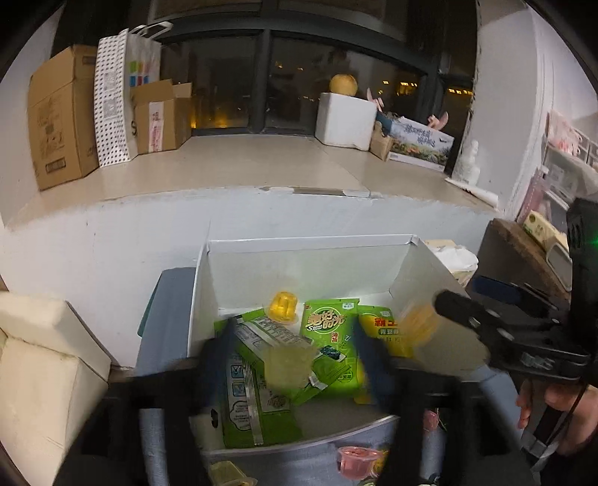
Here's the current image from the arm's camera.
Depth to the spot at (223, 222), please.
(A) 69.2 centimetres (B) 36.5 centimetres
B
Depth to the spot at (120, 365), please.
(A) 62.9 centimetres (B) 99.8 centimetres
A
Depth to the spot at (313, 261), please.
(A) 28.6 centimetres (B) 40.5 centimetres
A
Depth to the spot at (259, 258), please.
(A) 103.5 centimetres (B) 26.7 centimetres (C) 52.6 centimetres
B
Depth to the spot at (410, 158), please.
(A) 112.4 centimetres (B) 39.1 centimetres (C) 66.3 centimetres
C
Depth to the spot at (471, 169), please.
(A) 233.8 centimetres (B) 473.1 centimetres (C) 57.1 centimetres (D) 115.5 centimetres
C
